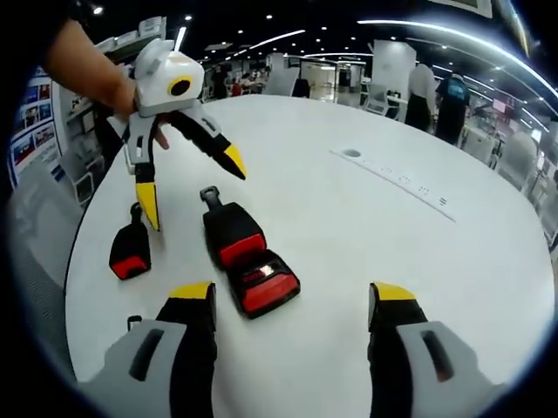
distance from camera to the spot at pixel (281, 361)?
approximately 97 mm
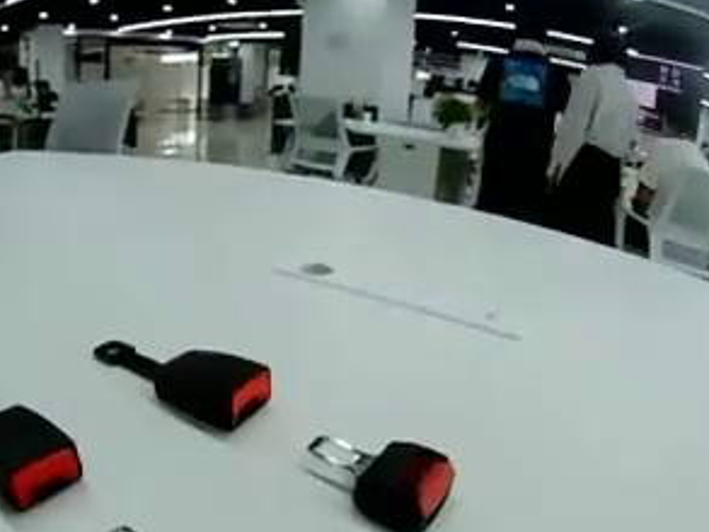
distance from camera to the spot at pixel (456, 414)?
approximately 383 mm
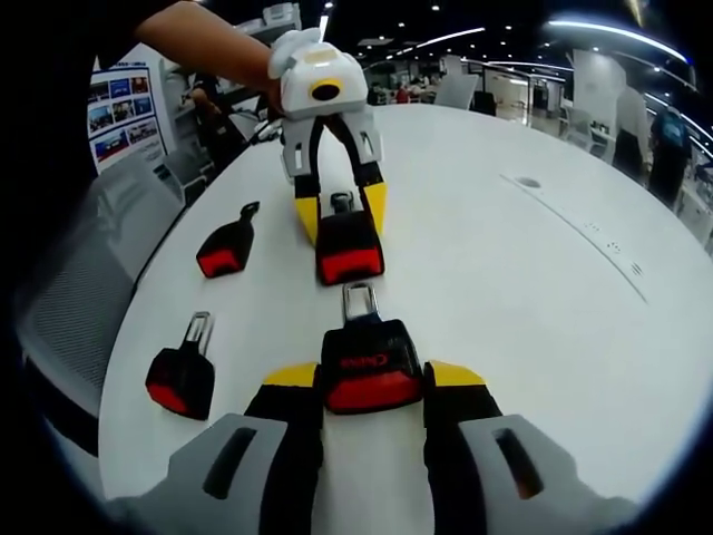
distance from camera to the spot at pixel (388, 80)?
approximately 4700 mm
